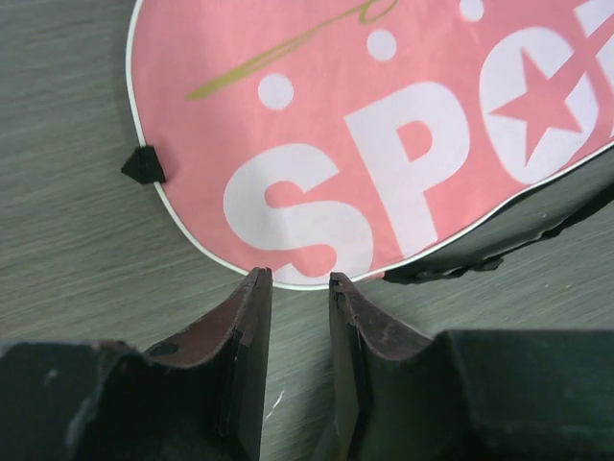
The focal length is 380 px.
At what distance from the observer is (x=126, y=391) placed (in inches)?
1.42

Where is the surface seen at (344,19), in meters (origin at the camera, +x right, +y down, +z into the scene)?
(0.023, -0.131, 0.231)

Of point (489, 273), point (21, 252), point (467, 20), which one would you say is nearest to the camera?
point (21, 252)

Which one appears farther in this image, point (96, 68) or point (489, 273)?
point (489, 273)

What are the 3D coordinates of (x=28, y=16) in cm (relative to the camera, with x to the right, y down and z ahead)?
(-16.6, -12.8, 22.2)

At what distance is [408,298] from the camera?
0.280 metres

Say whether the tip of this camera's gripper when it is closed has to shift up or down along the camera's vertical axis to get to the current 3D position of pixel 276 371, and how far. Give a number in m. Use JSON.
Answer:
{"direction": "down", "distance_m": 0.077}

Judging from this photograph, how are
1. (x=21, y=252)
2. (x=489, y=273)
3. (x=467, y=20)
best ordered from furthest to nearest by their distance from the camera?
1. (x=489, y=273)
2. (x=467, y=20)
3. (x=21, y=252)

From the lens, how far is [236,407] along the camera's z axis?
0.239 ft

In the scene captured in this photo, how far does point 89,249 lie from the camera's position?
23.1 centimetres

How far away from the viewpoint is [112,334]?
0.772ft

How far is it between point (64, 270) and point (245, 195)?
120mm

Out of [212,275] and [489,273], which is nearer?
[212,275]

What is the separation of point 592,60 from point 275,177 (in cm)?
24.5

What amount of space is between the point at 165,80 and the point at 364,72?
0.389 feet

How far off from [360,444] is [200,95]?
201mm

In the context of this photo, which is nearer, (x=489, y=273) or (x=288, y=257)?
(x=288, y=257)

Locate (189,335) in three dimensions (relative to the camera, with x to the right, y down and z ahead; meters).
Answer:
(-0.026, 0.023, 0.084)

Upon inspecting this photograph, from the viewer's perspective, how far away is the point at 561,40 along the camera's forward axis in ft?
0.861

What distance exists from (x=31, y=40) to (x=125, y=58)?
0.052m

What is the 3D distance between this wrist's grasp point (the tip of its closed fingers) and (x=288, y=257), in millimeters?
88

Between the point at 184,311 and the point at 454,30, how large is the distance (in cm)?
25.4

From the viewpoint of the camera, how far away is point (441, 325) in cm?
28.7

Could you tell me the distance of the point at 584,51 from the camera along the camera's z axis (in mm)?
267

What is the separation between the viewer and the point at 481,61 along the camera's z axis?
24.9cm

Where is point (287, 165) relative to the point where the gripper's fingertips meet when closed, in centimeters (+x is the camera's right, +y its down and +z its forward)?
(-0.9, -5.9, 7.8)

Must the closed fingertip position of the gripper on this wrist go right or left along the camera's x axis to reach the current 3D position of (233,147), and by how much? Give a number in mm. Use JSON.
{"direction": "left", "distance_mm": 40}
